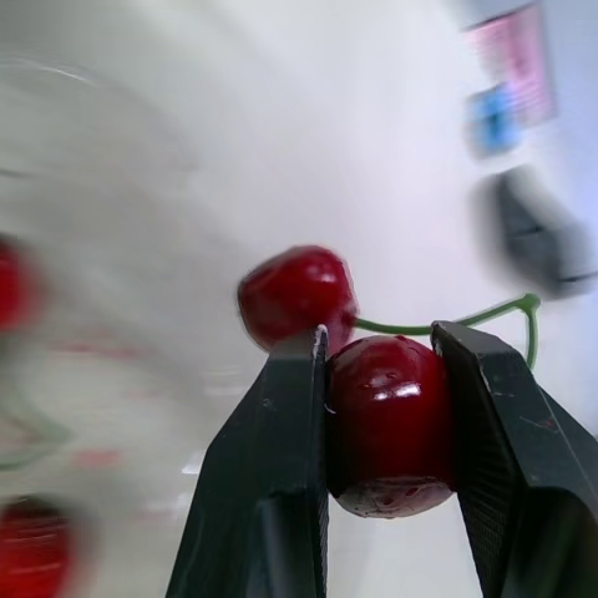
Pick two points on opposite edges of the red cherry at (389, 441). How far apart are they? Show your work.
True span: about 3.2 cm
Endpoints: (385, 336), (392, 518)
Apparent span = sqrt((392 - 385)^2 + (518 - 336)^2) = 182 px
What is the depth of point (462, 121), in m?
0.53
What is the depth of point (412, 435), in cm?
7.5
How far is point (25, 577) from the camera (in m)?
0.14
